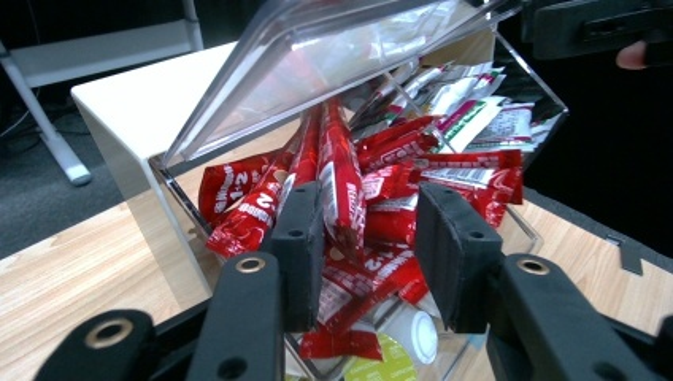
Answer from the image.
Tell me the distance from the viewpoint to the red stick at (342, 186).
3.9 inches
Please determine whether the spot at (151, 184) is closer to the camera than the spot at (121, 27). Write 1 for yes and 0 for no.
1
Depth to the spot at (57, 191), please.
51.6 inches
Let me know the depth of the spot at (61, 76).
57.0 inches
How far into the scene is the spot at (126, 262), counting from the camera?
14.4 inches
